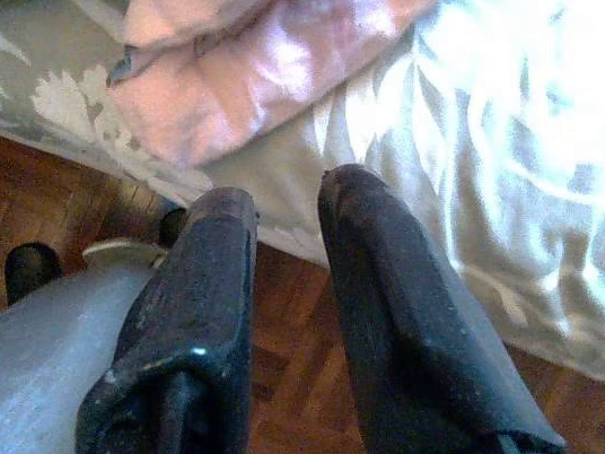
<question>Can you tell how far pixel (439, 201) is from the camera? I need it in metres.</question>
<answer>0.237 metres</answer>
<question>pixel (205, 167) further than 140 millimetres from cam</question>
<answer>yep</answer>
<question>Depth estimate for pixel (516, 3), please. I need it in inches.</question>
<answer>8.4 inches</answer>
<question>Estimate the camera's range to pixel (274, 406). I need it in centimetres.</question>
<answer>73.7 centimetres</answer>
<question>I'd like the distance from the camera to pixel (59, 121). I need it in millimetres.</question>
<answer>237 millimetres</answer>
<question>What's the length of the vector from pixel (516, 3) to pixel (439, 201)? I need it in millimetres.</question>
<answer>98 millimetres</answer>
